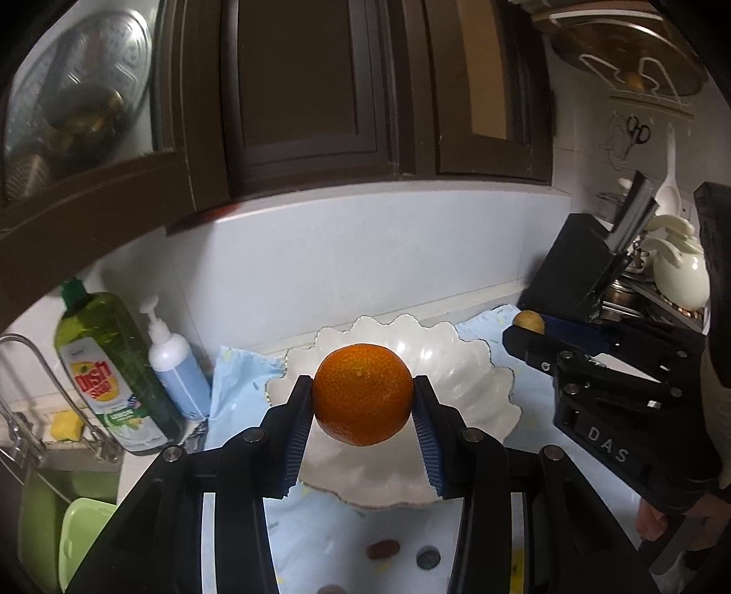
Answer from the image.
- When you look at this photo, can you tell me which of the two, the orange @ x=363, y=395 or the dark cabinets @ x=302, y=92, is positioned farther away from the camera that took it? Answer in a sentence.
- Comparing the orange @ x=363, y=395 with the dark cabinets @ x=302, y=92, the object at greater depth is the dark cabinets.
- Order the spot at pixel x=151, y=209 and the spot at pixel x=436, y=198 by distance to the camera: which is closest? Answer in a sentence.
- The nearer to the camera, of the spot at pixel x=151, y=209 and the spot at pixel x=436, y=198, is the spot at pixel x=151, y=209.
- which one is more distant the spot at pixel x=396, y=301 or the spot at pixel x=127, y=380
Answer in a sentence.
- Comparing the spot at pixel x=396, y=301 with the spot at pixel x=127, y=380, the object at greater depth is the spot at pixel x=396, y=301.
